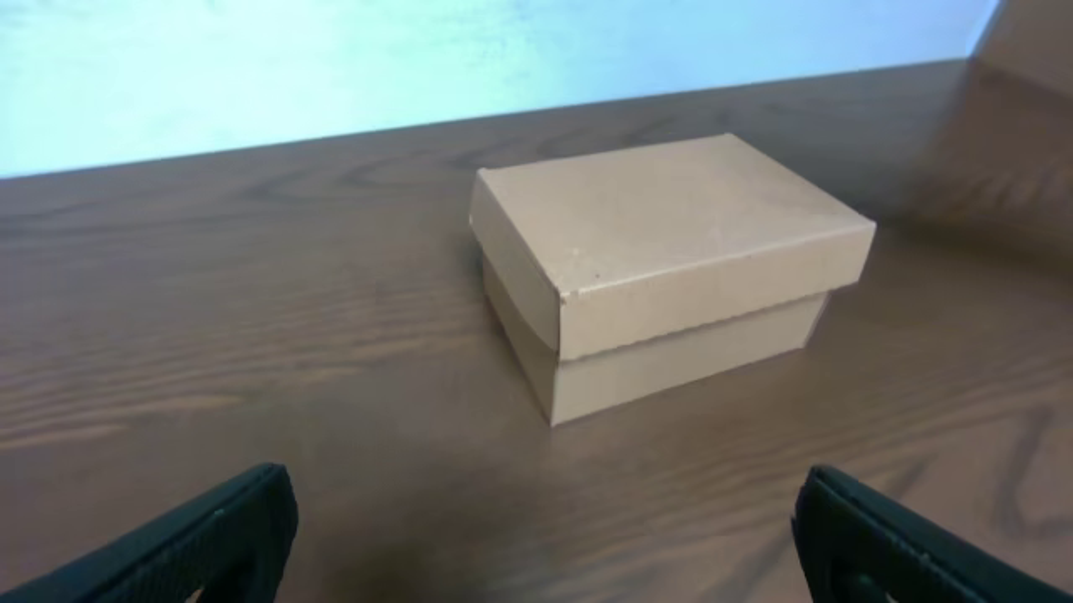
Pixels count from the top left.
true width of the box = 15.6 cm
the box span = 22.2 cm
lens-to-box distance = 28.0 cm
